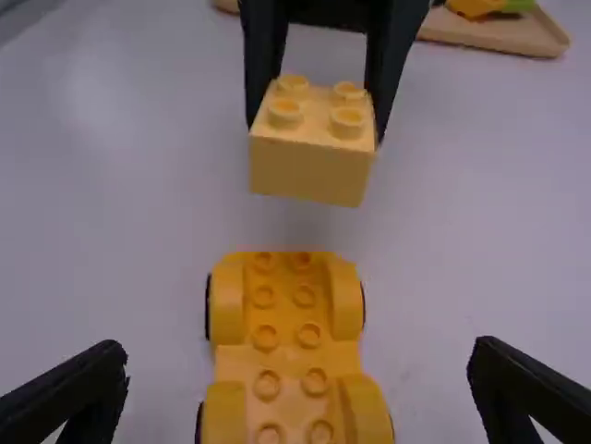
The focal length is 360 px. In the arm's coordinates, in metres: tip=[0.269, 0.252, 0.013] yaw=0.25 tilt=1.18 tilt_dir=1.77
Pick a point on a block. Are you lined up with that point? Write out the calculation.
Block: at (312, 139)
Where the gripper would land if lowered straight down: (287, 394)
Gap right in the image ≈ -0.002 m
Gap up in the image ≈ 0.038 m
Image right, in the arm's axes = (cos(yaw), sin(yaw)) = (cos(0.25), sin(0.25)) = (0.969, 0.247)
Image up, in the arm's axes = (-sin(yaw), cos(yaw)) = (-0.247, 0.969)
Move = gap right · image right + gap up · image up = -0.002 · (0.969, 0.247) + 0.038 · (-0.247, 0.969) = (-0.011, 0.036) m
Goal = tip + move = (0.269, 0.252) + (-0.011, 0.036) = (0.258, 0.288) m
Length of the move = √((-0.011)² + 0.036²) = 0.038 m
Lined up (within 0.02 m)? 0.038 ≥ 0.02, so no
